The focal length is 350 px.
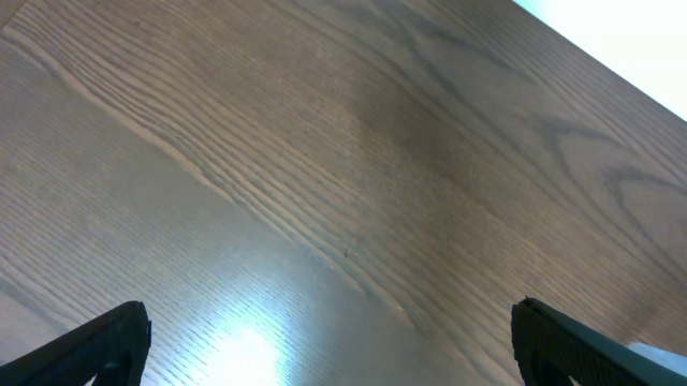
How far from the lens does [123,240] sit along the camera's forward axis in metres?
0.340

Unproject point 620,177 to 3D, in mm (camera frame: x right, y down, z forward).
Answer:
(296, -18, 371)

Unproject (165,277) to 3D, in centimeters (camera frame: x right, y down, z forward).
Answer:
(-17.6, 8.2, 33.9)

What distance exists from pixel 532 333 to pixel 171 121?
36.8cm

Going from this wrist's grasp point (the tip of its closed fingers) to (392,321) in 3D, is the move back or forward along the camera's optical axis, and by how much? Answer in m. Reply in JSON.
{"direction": "forward", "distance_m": 0.251}

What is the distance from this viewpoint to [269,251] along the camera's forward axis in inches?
13.63

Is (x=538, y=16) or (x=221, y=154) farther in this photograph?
(x=538, y=16)

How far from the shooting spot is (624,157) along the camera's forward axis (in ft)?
1.225

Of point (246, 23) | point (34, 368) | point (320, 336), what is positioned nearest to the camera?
point (34, 368)

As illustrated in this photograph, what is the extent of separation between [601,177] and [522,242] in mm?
115

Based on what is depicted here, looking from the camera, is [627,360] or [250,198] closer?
[627,360]

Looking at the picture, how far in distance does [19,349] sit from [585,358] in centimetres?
45.5

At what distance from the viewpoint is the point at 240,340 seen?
33.8cm

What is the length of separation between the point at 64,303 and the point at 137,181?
135mm

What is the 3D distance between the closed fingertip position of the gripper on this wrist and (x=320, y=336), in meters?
0.270

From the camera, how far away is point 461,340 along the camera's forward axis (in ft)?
1.143

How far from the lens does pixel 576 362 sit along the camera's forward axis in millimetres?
63

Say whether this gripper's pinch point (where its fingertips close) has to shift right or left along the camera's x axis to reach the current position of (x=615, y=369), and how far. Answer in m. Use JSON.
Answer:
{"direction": "right", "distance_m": 0.047}

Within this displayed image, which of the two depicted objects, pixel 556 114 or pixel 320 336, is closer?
pixel 320 336

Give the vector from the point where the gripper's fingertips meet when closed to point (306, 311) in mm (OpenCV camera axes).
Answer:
(-38, 82, 248)

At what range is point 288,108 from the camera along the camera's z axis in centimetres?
36.0

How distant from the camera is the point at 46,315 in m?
0.330

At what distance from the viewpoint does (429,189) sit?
0.360m

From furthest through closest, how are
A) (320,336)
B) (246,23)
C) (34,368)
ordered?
1. (246,23)
2. (320,336)
3. (34,368)

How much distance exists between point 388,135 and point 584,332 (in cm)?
30.7

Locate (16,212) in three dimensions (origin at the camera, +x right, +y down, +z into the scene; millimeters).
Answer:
(-322, 18, 337)
